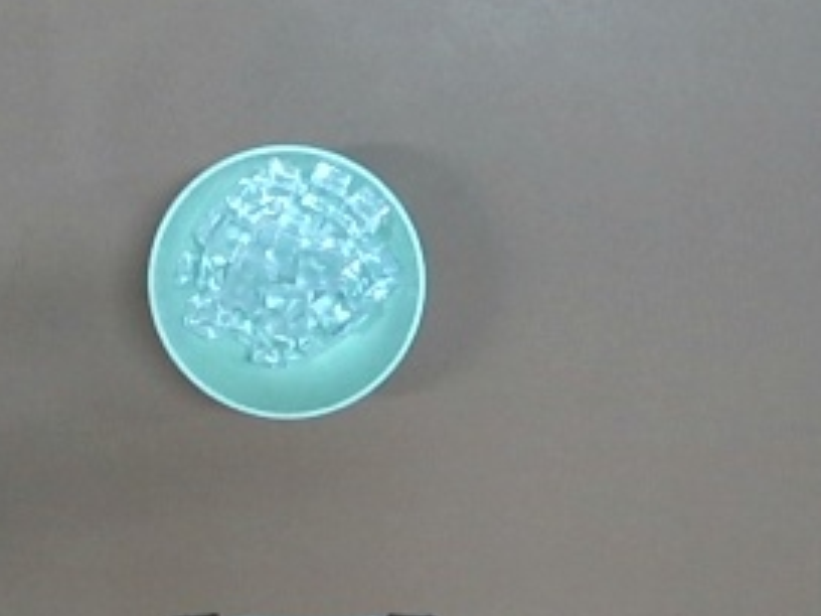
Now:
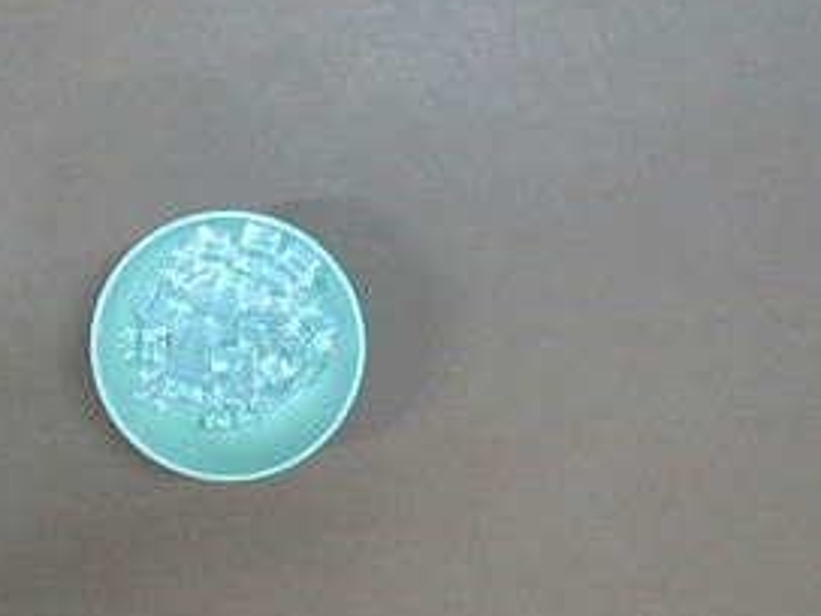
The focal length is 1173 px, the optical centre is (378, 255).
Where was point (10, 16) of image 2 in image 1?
out of view
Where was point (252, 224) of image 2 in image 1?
[324, 163]
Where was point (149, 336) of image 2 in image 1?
[207, 263]
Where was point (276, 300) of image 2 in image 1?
[338, 242]
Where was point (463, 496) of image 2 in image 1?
[499, 462]
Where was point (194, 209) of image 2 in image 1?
[267, 141]
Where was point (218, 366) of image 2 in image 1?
[272, 302]
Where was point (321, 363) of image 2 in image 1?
[375, 312]
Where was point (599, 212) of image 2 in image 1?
[673, 194]
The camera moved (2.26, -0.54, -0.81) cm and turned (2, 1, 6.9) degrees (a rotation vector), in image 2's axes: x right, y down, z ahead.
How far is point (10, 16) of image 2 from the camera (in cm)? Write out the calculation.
Match in image 1: out of view, so can't triangulate
Estimated depth ≈ 60.7 cm
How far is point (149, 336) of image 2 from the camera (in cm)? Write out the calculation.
Match in image 1: (207, 263)
Lens distortion: small
Corrected for the turn = (207, 263) rotated by (-2, -1, -6.9) degrees = (191, 326)
Disparity in x = 191 - 149 = 42 px
Pixels from centre = 191 - 378 = -187 px
Depth = (focal length * move right - pixels from centre * move ahead) / disparity = (1173 * 2.26 - (-187) * (-0.81)) / 42 = (2650.98 - 151.47) / 42 = 2499.51 / 42 = 59.5 cm
